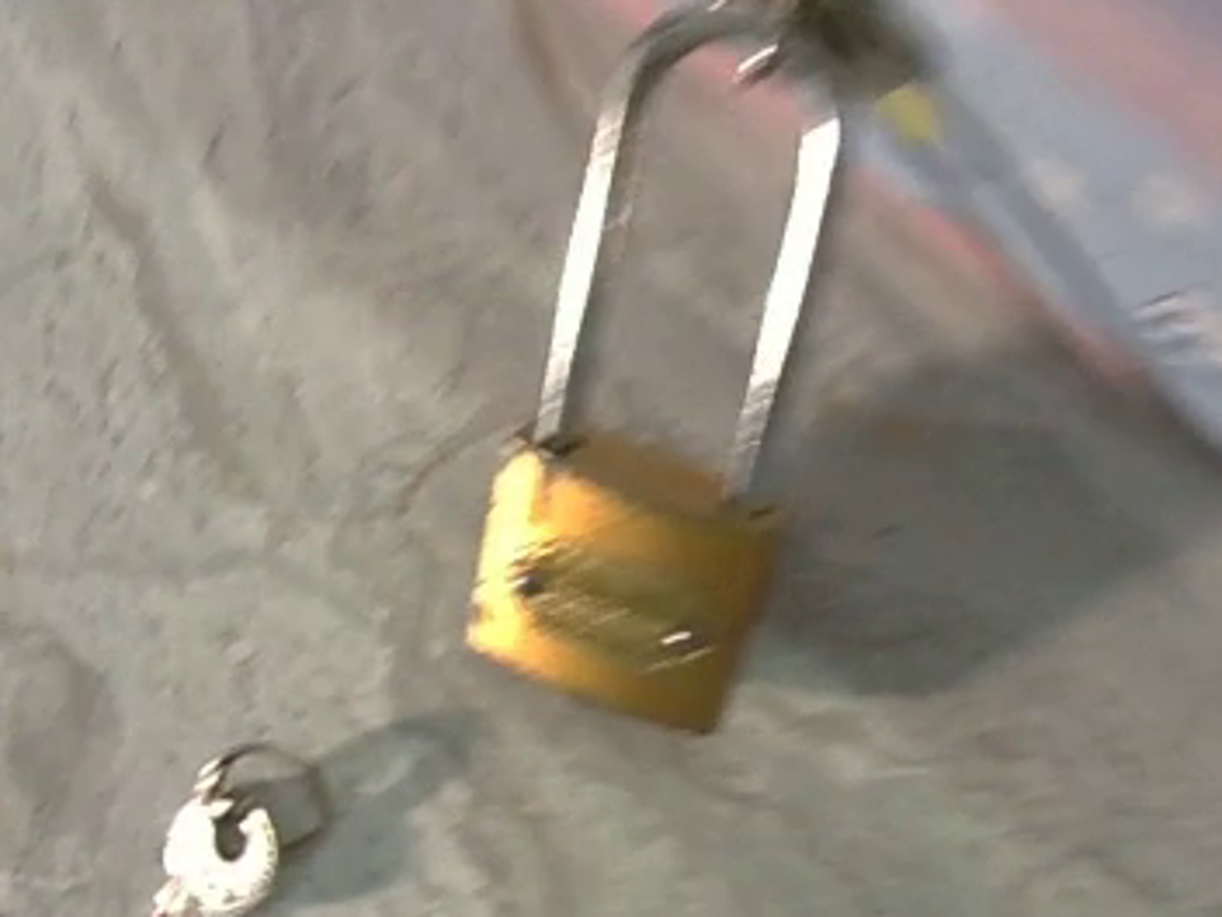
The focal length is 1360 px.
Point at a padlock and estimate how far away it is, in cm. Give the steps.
Pixel: (626, 560)
Opposite edges: (587, 696), (779, 14)
Size in the image = √((779 − 587)² + (696 − 14)²) = 709 px
Actual size ≈ 7.1 cm
Depth = focal length × actual size ÷ size in the image = 1360 × 7.1 ÷ 709 = 13.6 cm
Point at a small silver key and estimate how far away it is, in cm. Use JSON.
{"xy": [216, 856], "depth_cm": 15.9}
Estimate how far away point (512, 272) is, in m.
0.164
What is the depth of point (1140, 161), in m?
0.107
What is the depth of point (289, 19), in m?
0.169
